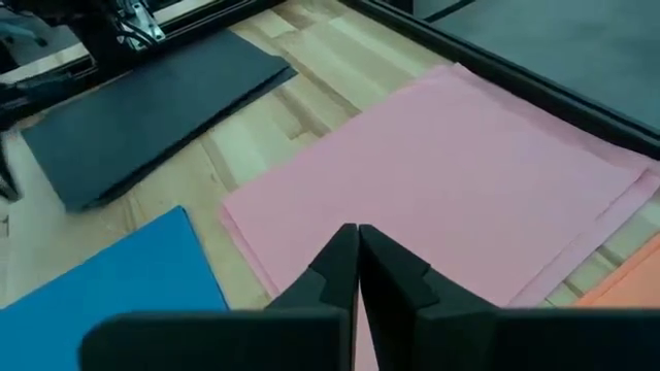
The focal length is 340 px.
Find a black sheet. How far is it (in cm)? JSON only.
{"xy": [101, 140], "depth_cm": 43.5}
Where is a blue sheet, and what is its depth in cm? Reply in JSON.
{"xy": [147, 274], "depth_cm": 30.3}
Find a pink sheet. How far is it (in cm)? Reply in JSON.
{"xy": [500, 192], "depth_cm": 29.4}
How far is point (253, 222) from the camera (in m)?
0.319
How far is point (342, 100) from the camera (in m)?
0.408
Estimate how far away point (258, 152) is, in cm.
37.7
